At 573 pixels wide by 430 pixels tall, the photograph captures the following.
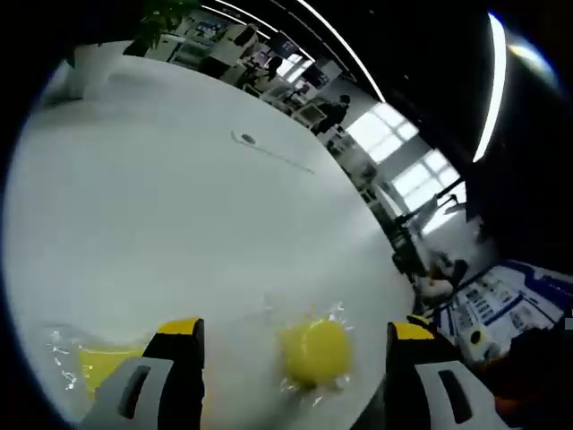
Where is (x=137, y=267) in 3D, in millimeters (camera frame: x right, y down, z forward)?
(-142, 31, 123)

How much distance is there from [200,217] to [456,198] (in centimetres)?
215.4

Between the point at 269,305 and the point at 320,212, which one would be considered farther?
the point at 320,212

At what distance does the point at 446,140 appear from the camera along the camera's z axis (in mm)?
2856

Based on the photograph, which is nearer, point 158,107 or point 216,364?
point 216,364

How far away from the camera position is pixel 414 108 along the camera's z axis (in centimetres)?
312.3

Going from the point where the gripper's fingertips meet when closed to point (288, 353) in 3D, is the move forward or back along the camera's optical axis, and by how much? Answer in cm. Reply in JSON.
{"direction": "forward", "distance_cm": 4.3}

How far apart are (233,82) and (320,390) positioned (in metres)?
3.224

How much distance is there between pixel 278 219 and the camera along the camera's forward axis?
0.318 metres

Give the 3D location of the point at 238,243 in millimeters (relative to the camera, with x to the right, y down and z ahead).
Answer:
(-72, 13, 228)

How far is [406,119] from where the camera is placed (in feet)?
12.163

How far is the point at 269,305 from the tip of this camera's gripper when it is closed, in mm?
94

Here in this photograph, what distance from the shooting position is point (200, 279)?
0.167 m

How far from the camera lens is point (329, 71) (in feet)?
13.778

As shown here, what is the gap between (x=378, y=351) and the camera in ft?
0.966

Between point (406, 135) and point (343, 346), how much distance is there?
206.12 inches

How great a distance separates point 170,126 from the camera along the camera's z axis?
24.4cm

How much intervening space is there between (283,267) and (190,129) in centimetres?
30.5

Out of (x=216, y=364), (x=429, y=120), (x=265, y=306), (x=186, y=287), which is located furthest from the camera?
(x=429, y=120)

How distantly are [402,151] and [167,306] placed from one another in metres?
5.112

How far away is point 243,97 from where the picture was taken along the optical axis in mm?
636

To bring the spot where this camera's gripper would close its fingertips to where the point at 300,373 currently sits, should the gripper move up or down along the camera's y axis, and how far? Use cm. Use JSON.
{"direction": "down", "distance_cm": 8.3}

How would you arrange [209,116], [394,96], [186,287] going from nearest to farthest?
[186,287], [209,116], [394,96]

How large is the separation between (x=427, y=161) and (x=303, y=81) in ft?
10.926

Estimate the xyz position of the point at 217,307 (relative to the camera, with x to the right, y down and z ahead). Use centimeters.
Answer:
(-7.7, 7.2, 16.2)

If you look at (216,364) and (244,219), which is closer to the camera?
(216,364)

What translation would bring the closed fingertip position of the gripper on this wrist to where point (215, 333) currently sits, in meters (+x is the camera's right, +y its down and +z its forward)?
(-0.071, 0.042, 0.020)
